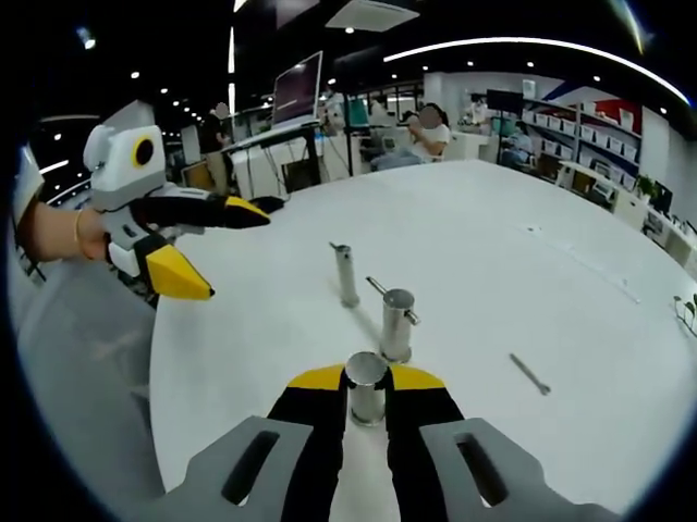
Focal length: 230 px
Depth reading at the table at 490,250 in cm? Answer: 28.7 centimetres
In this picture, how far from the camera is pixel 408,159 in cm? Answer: 204.8 centimetres
